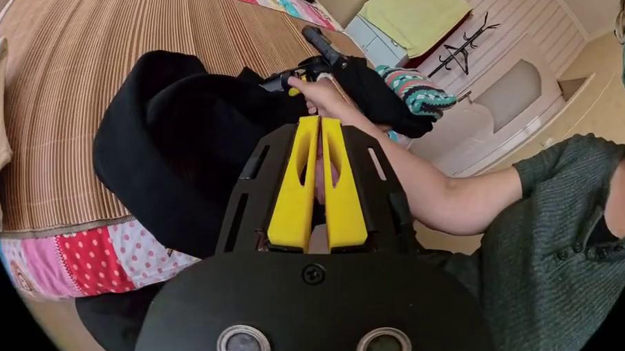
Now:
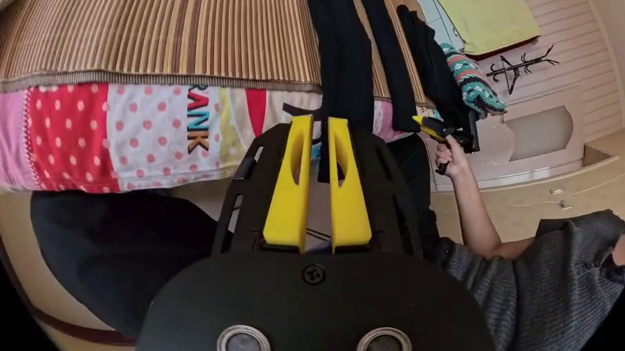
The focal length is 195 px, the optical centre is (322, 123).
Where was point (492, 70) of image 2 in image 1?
[441, 61]
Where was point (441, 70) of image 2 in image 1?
[381, 94]
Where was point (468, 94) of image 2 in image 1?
[413, 105]
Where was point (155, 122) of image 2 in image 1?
[142, 243]
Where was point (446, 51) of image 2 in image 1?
[382, 73]
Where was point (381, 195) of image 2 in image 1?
on the gripper
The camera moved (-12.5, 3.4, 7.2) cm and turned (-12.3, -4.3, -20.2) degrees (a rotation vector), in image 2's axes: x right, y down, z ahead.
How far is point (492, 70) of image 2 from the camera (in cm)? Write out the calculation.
Same point in image 1: (441, 61)
Lens distortion: too large to triangulate
Depth ≈ 165.7 cm
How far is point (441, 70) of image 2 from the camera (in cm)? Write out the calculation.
Same point in image 1: (381, 94)
Lens distortion: too large to triangulate
Depth ≈ 74.6 cm
